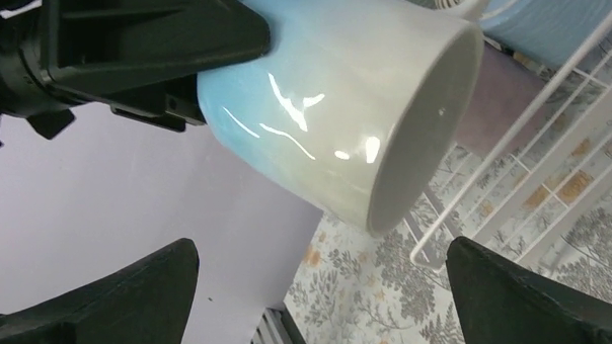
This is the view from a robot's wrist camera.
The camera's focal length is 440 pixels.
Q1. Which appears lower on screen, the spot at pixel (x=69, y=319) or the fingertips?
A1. In the 2D image, the spot at pixel (x=69, y=319) appears lower than the fingertips.

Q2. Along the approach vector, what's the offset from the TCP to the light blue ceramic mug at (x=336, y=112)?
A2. The light blue ceramic mug at (x=336, y=112) is 27 millimeters ahead.

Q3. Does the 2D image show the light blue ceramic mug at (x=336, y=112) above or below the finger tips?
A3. In the 2D image, the light blue ceramic mug at (x=336, y=112) is above the finger tips.

